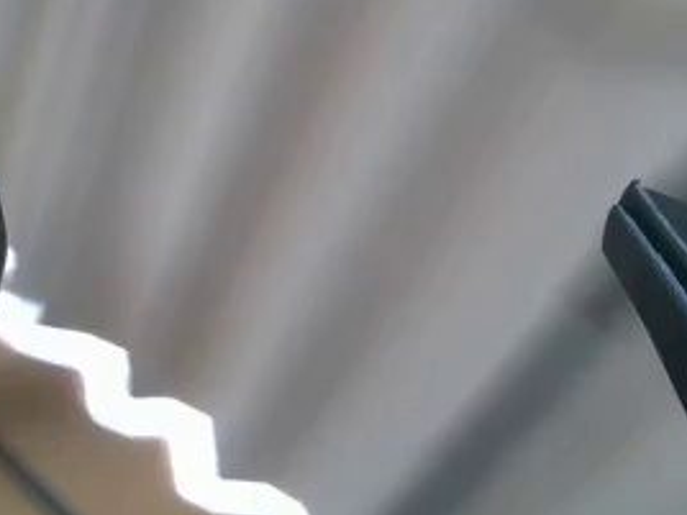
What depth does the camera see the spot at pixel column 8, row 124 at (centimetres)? 100.9 centimetres, roughly.
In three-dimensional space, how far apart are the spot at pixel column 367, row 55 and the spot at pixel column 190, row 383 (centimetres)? roughly 52.0 centimetres
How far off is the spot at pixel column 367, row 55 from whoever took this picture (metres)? Estimated at 0.795 metres.
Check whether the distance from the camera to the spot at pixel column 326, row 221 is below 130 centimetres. Yes.
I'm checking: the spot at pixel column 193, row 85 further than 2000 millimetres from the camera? No.
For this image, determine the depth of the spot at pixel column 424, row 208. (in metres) Roughly 0.839 metres.
